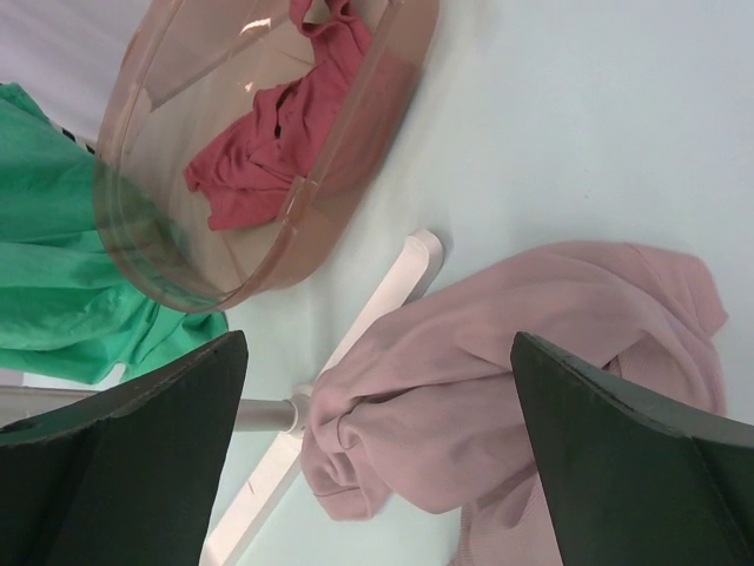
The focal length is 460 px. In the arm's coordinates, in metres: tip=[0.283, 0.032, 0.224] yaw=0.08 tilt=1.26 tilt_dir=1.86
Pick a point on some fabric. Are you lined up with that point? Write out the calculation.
Fabric: pixel (417, 419)
Where the gripper would land if it went straight down: (543, 388)
Offset right in the image ≈ -0.060 m
Offset up in the image ≈ -0.021 m
Image right, in the arm's axes = (cos(yaw), sin(yaw)) = (cos(0.08), sin(0.08)) = (0.997, 0.080)
Image up, in the arm's axes = (-sin(yaw), cos(yaw)) = (-0.080, 0.997)
Move = offset right * image right + offset up * image up = -0.060 * (0.997, 0.080) + (-0.021) * (-0.080, 0.997) = (-0.058, -0.026) m
Goal = tip + move = (0.283, 0.032) + (-0.058, -0.026) = (0.225, 0.006) m
Length of the move = sqrt((-0.058)^2 + (-0.026)^2) = 0.064 m
Lined up (within 0.02 m)? 0.064 >= 0.02, so no
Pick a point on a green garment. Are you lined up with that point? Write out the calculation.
Green garment: pixel (74, 318)
Where the gripper would land if it went straight down: (543, 388)
Offset right in the image ≈ -0.398 m
Offset up in the image ≈ 0.074 m
Image right, in the arm's axes = (cos(yaw), sin(yaw)) = (cos(0.08), sin(0.08)) = (0.997, 0.080)
Image up, in the arm's axes = (-sin(yaw), cos(yaw)) = (-0.080, 0.997)
Move = offset right * image right + offset up * image up = -0.398 * (0.997, 0.080) + 0.074 * (-0.080, 0.997) = (-0.403, 0.042) m
Goal = tip + move = (0.283, 0.032) + (-0.403, 0.042) = (-0.120, 0.074) m
Length of the move = sqrt((-0.403)^2 + 0.042^2) = 0.405 m
Lined up (within 0.02 m)? 0.405 >= 0.02, so no
